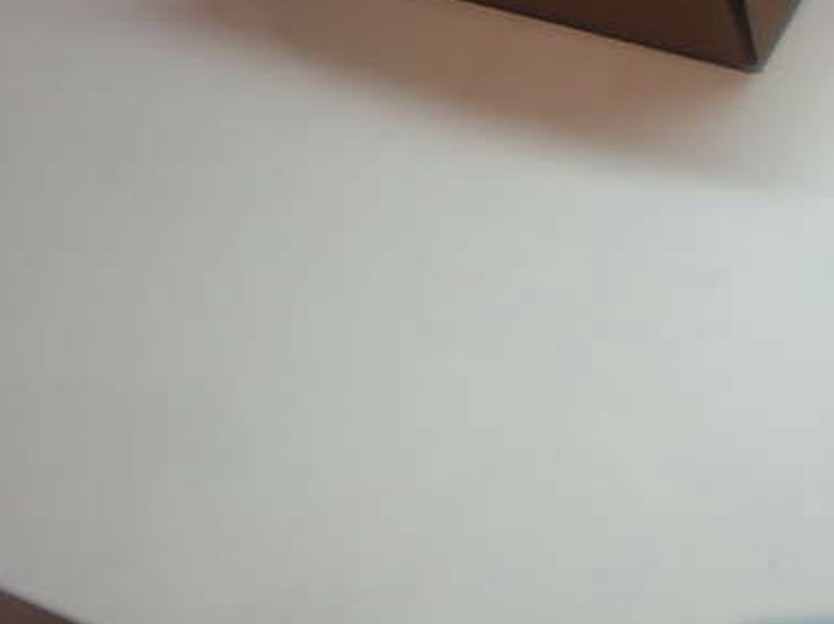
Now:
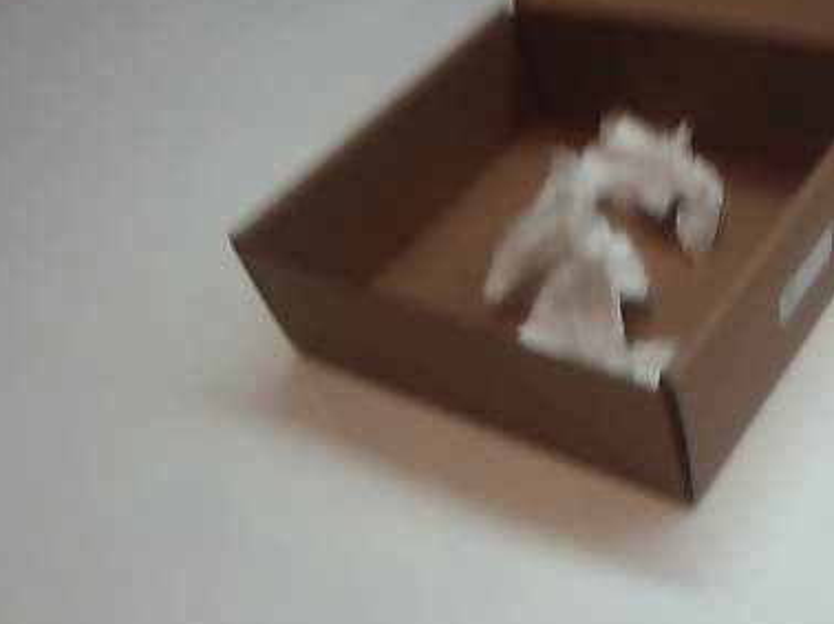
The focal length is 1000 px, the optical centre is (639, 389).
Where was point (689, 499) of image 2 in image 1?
[750, 64]
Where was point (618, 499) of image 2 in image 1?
[648, 77]
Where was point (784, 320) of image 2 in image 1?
out of view
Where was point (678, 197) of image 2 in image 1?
out of view
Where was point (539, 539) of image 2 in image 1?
[544, 146]
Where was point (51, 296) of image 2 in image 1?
out of view
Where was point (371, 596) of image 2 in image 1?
[338, 245]
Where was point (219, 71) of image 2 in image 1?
out of view
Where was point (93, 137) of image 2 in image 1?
out of view
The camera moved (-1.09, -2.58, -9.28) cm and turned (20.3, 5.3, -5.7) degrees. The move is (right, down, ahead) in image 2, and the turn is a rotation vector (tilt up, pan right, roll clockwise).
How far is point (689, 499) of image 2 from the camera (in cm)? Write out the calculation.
Same point in image 1: (750, 64)
Lens distortion: small
With the camera's turn undone = (750, 64) rotated by (-20.3, -5.3, 5.7) degrees = (666, 437)
Disparity in y = 437 − 499 = -62 px
Pixels from centre = 437 − 389 = 48 px
Depth = (focal length × move down − pixels from centre × move ahead) ÷ disparity = (1000 × (-2.58) − 48 × (-9.28)) ÷ (-62) = (-2580 − (-445.44)) ÷ (-62) = -2134.56 ÷ (-62) = 34.4 cm
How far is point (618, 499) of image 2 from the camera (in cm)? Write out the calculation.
Same point in image 1: (648, 77)
Lens distortion: small
With the camera's turn undone = (648, 77) rotated by (-20.3, -5.3, 5.7) degrees = (569, 438)
Disparity in y = 438 − 499 = -61 px
Pixels from centre = 438 − 389 = 49 px
Depth = (focal length × move down − pixels from centre × move ahead) ÷ disparity = (1000 × (-2.58) − 49 × (-9.28)) ÷ (-61) = (-2580 − (-454.72)) ÷ (-61) = -2125.28 ÷ (-61) = 34.8 cm
